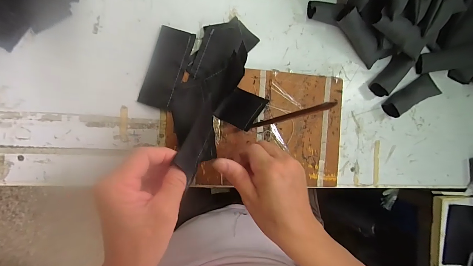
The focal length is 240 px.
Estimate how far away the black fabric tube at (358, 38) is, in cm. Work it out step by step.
Edges: (346, 14), (376, 61)
True span ≈ 8.7 cm
Span in the image = √((376 - 346)² + (61 - 14)²) = 56 px
Distance from the camera = focal length × true span / span in the image = 240 × 8.7 / 56 = 37.3 cm
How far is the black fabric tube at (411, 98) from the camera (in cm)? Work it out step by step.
Edges: (383, 110), (434, 82)
True span ≈ 9.9 cm
Span in the image = √((434 - 383)² + (110 - 82)²) = 58 px
Distance from the camera = focal length × true span / span in the image = 240 × 9.9 / 58 = 41.0 cm
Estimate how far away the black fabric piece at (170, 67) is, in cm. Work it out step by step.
Edges: (179, 29), (154, 107)
True span ≈ 11.7 cm
Span in the image = √((179 - 154)² + (107 - 29)²) = 82 px
Distance from the camera = focal length × true span / span in the image = 240 × 11.7 / 82 = 34.2 cm
